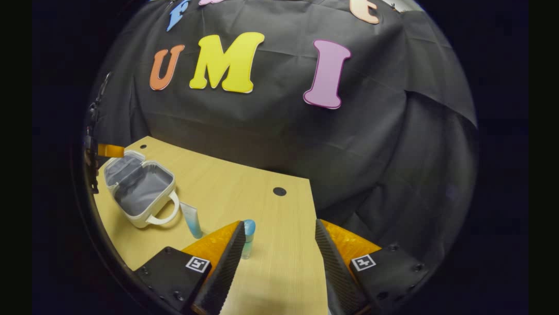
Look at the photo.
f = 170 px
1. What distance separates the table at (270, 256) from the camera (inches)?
about 14.8 in
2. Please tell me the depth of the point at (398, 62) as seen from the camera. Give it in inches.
about 21.1 in
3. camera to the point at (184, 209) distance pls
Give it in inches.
about 11.7 in
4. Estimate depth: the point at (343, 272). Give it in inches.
about 2.6 in
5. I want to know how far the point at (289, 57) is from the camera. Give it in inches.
about 22.2 in
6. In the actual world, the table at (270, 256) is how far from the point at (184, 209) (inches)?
about 10.1 in
